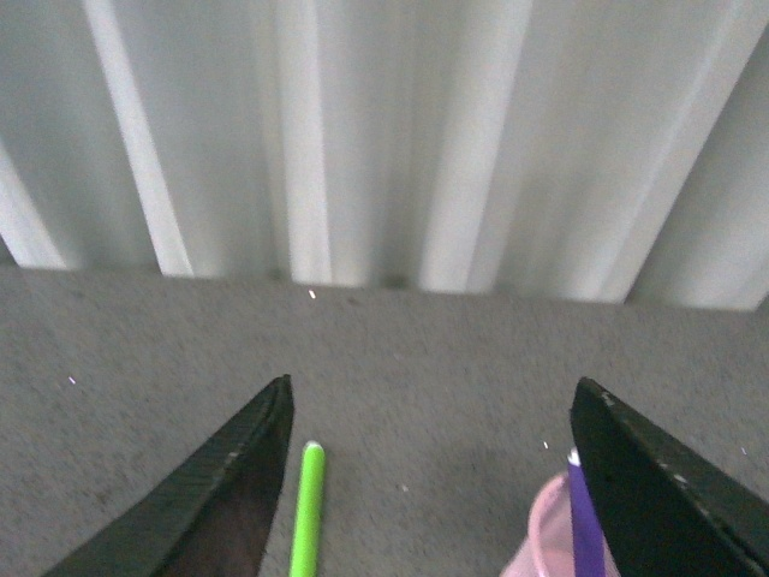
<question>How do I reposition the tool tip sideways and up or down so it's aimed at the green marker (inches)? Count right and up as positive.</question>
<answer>(-2.4, -8.3)</answer>
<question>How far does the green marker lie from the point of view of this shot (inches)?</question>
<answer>13.8</answer>
